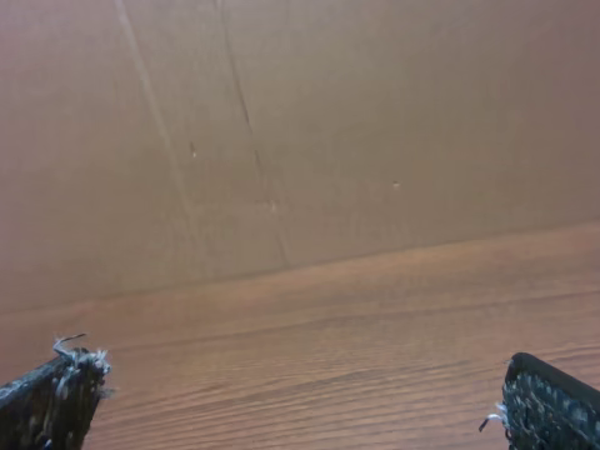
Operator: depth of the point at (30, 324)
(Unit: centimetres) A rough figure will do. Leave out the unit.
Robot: 74
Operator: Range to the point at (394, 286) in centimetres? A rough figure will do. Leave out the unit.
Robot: 55
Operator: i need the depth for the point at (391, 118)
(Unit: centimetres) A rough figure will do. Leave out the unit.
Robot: 57
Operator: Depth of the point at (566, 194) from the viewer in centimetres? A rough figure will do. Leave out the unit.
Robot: 57
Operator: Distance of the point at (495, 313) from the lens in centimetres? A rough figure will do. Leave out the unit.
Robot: 45
